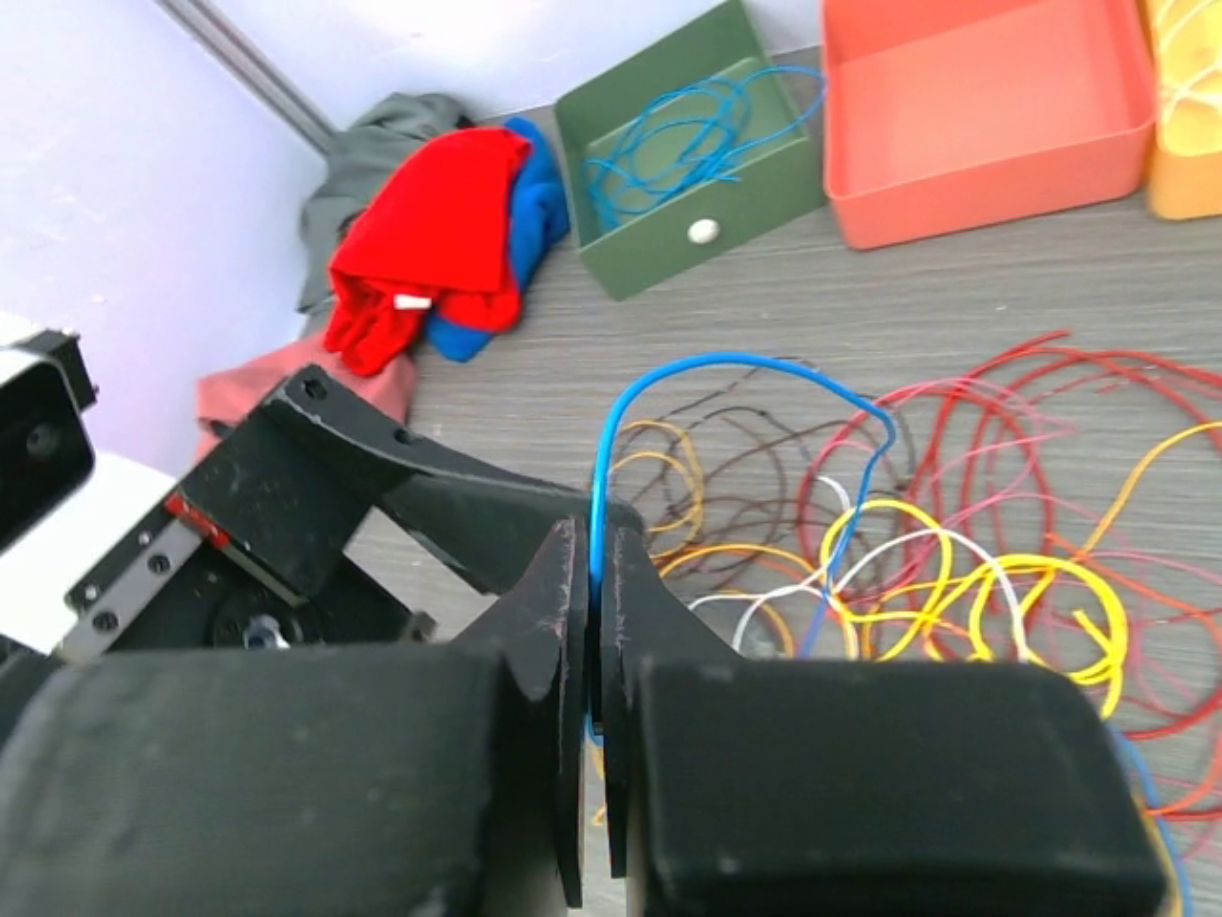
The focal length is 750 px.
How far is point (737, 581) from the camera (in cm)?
47.3
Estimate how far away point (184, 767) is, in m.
0.031
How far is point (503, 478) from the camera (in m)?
0.231
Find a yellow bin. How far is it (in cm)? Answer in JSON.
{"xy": [1190, 182], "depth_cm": 40.8}
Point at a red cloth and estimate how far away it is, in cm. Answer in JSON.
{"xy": [430, 239], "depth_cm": 62.3}
